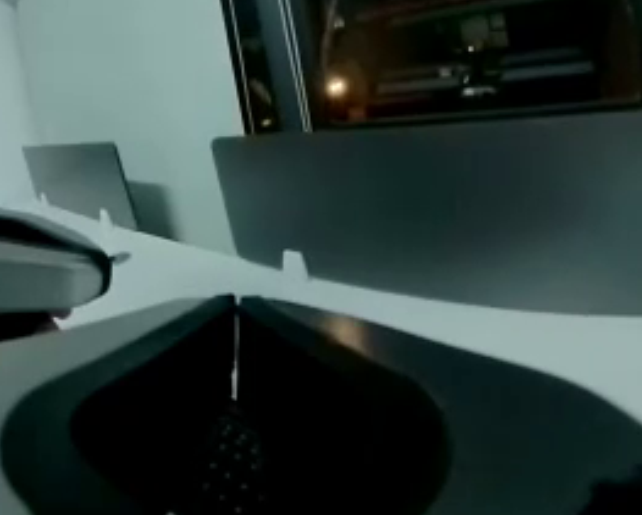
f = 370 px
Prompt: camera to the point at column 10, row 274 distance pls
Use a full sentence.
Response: The image puts the point at column 10, row 274 at a depth of 5.7in.

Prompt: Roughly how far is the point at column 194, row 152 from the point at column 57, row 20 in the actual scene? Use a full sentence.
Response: The real-world distance between the point at column 194, row 152 and the point at column 57, row 20 is approximately 32.8in.

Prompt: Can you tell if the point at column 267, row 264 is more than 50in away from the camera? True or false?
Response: false

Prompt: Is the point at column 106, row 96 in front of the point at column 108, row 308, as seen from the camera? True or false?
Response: false

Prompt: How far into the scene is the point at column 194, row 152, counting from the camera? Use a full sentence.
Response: The point at column 194, row 152 sits 35.2in from the camera.

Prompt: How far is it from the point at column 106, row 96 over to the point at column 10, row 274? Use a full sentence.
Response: The vector from the point at column 106, row 96 to the point at column 10, row 274 has a length of 43.3in.

